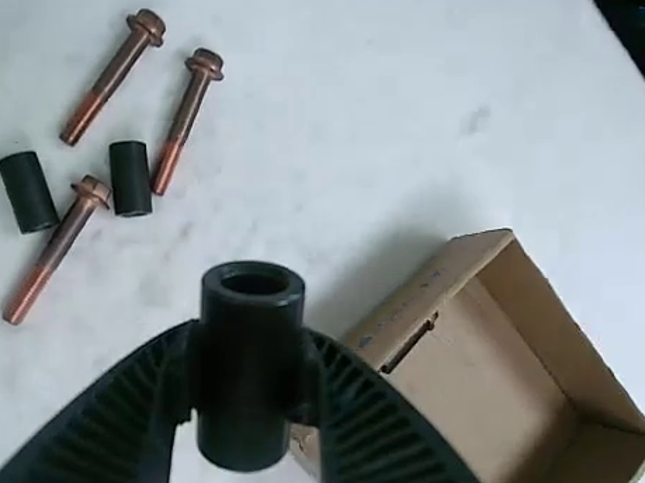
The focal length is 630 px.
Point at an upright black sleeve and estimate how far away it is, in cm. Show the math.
Position in the image: (248, 384)
Edge pixels: (254, 261), (254, 471)
Span in the image = 471 - 261 = 210 px
True span ≈ 4.3 cm
Distance from the camera = focal length * true span / span in the image = 630 * 4.3 / 210 = 12.9 cm
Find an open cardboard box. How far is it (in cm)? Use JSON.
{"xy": [519, 369], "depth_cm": 37.2}
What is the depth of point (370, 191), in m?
0.347
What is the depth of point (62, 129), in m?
0.300
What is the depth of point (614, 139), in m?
0.399
